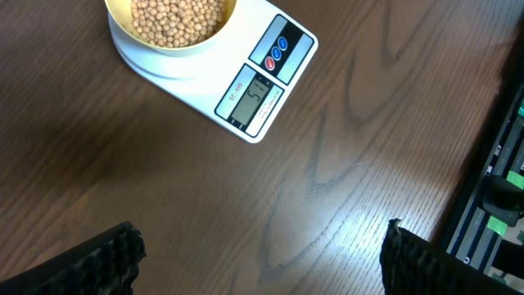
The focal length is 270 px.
[INFO] the scale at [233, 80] up/down from approach axis (gripper frame): Up 8 mm
[INFO] planar fingertip move to the bowl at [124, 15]: Left 132 mm, up 74 mm
[INFO] side offset from the gripper to the scale: Left 34 mm
[INFO] depth at the scale: 298 mm
[INFO] the bowl approach depth from the gripper tips: 207 mm
